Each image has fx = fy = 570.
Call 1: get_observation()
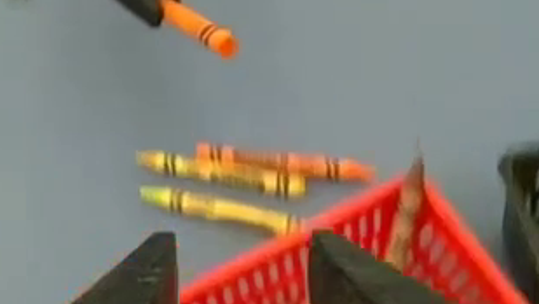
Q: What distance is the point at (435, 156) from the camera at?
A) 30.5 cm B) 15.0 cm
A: A) 30.5 cm
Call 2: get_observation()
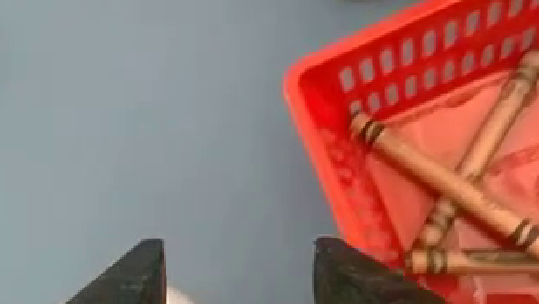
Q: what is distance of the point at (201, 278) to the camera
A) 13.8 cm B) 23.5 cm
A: B) 23.5 cm
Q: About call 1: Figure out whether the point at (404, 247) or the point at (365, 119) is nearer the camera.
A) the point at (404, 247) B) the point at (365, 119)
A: A) the point at (404, 247)
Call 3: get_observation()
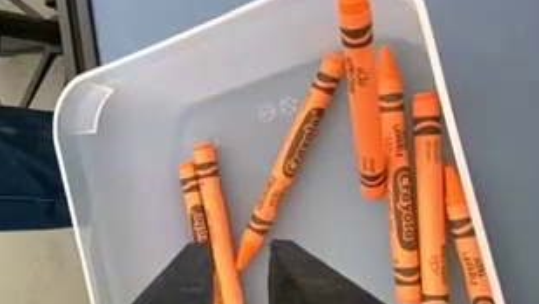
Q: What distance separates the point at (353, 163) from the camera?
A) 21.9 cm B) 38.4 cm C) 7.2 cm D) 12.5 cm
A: A) 21.9 cm
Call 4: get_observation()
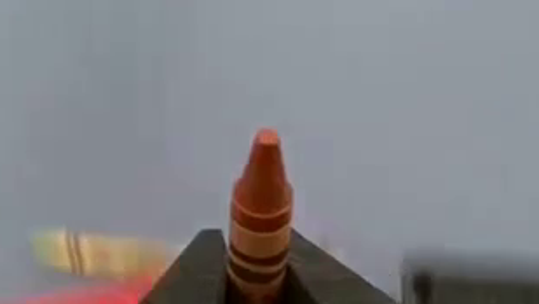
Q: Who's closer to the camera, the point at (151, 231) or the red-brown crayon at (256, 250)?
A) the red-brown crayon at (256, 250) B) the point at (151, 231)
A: A) the red-brown crayon at (256, 250)
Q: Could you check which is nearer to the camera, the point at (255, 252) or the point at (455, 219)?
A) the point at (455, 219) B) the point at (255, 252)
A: B) the point at (255, 252)
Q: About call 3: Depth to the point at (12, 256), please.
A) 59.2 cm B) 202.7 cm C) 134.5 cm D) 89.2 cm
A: C) 134.5 cm
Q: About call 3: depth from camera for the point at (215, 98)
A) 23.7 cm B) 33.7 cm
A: A) 23.7 cm
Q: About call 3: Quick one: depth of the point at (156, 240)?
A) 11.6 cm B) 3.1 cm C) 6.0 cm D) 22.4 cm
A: D) 22.4 cm
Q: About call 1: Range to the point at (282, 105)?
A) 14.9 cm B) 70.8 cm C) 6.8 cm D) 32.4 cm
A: D) 32.4 cm
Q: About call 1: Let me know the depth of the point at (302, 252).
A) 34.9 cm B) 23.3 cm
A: B) 23.3 cm
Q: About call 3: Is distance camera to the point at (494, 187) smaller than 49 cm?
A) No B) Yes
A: B) Yes
